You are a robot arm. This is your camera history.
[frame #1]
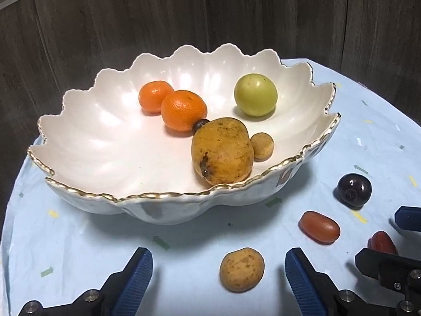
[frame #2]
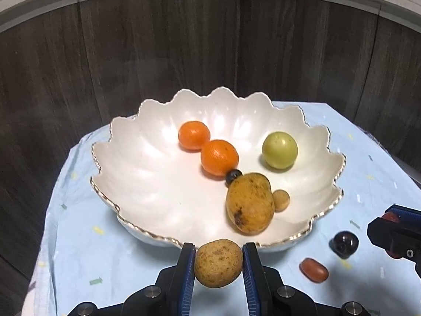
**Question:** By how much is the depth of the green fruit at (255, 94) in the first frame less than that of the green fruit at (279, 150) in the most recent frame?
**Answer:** 5.4 cm.

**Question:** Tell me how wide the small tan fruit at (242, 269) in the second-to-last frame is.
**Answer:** 2.7 cm.

